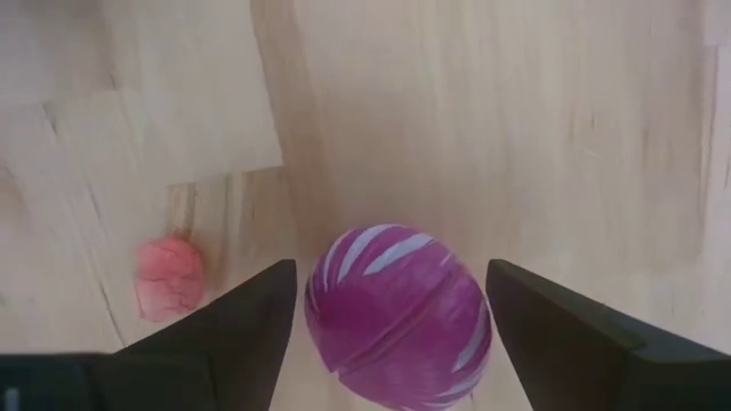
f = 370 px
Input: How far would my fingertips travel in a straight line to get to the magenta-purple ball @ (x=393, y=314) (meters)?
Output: 0.017 meters.
